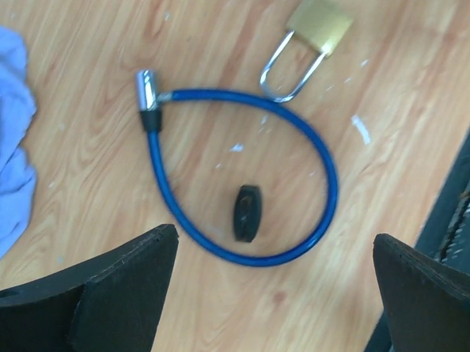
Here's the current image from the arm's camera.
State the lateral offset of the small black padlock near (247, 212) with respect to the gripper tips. left 2.8 cm
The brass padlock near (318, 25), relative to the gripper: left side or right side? right
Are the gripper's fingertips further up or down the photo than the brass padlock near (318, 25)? down
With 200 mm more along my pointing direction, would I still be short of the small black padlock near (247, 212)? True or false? false
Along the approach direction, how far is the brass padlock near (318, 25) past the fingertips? ~27.9 cm
